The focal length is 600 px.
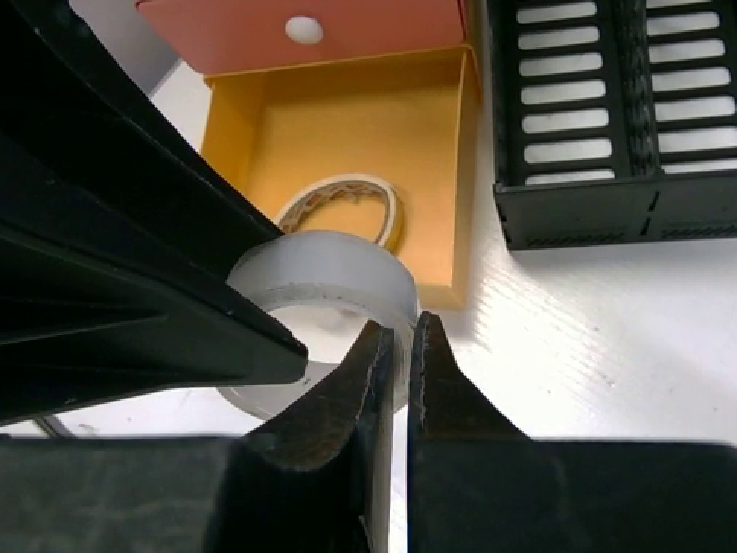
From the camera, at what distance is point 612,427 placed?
338mm

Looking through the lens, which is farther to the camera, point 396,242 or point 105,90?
point 396,242

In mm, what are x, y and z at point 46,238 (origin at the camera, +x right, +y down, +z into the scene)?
(-46, -6, 91)

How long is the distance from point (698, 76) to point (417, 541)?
0.441 metres

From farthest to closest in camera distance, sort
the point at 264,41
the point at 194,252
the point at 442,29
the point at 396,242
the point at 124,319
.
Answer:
1. the point at 396,242
2. the point at 264,41
3. the point at 442,29
4. the point at 194,252
5. the point at 124,319

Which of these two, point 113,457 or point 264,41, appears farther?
point 264,41

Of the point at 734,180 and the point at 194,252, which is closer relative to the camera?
the point at 194,252

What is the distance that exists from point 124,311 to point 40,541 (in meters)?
0.082

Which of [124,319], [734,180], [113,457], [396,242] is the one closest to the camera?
[113,457]

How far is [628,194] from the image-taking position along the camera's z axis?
0.301 metres

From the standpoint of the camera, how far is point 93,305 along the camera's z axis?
0.107 meters

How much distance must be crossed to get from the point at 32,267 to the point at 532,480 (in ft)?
0.287

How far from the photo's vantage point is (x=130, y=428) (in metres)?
0.435

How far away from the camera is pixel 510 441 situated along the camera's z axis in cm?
3.4

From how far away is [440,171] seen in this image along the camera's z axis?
1.377 ft

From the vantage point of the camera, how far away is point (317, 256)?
0.135 m

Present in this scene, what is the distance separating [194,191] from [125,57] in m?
0.464

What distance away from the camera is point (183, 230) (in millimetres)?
131

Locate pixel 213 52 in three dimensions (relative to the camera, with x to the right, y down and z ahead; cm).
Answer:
(-9.8, -14.3, 38.6)

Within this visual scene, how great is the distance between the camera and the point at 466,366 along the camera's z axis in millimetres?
375

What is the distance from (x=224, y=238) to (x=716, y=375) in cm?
30.9

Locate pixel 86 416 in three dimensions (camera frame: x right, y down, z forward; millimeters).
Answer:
(-201, 100, 451)

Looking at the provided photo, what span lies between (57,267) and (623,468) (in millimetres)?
90
